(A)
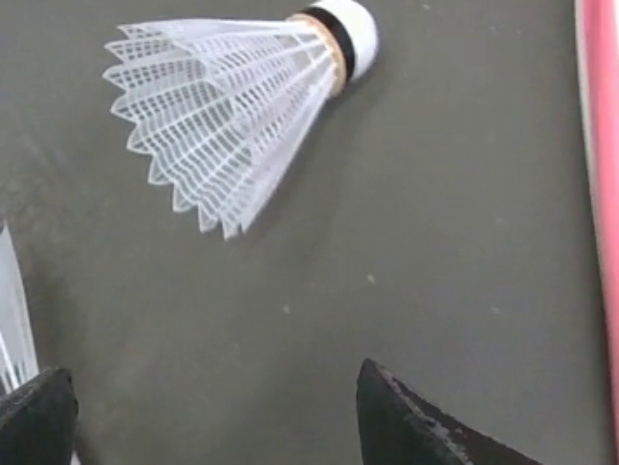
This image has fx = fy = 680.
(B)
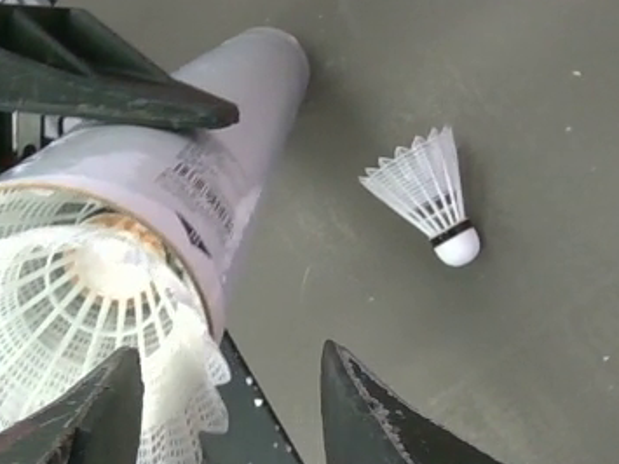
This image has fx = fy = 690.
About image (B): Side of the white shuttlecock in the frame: right.
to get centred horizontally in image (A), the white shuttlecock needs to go right.
